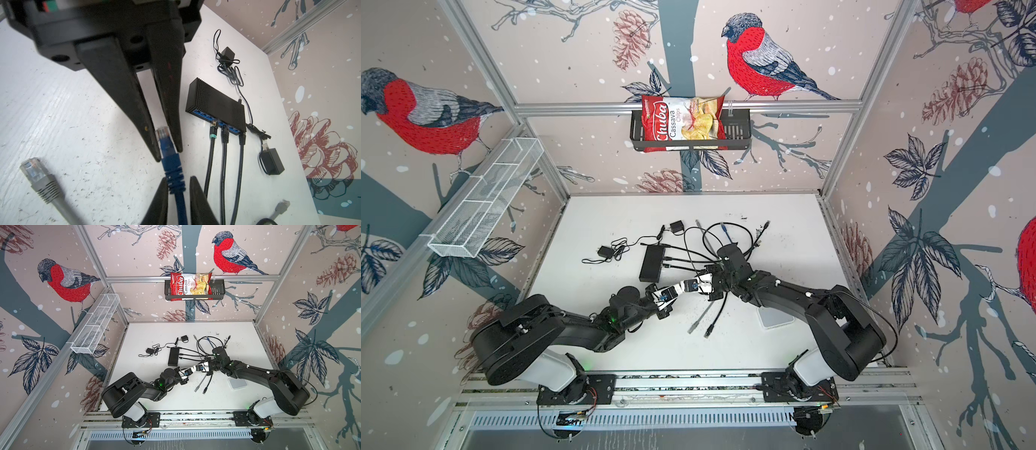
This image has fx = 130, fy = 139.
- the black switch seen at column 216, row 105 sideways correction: right: 8 cm
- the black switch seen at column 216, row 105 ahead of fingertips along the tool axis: 17 cm
